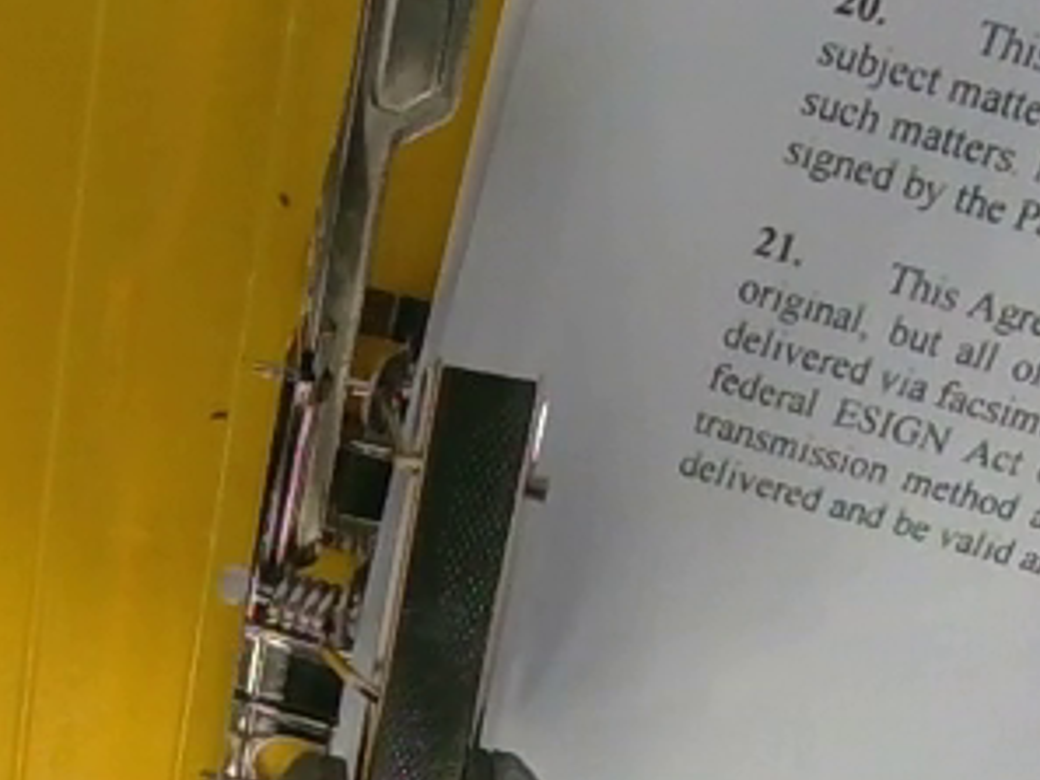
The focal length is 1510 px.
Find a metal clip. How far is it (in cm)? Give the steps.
Position in the image: (456, 515)
Edges: (271, 453), (519, 501)
Apparent size = sqrt((519 - 271)^2 + (501 - 453)^2) = 253 px
Real size ≈ 2.4 cm
Distance from the camera = focal length * real size / apparent size = 1510 * 2.4 / 253 = 14.3 cm
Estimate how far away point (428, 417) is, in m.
0.135
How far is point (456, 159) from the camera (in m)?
0.141
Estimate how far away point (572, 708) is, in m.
0.163
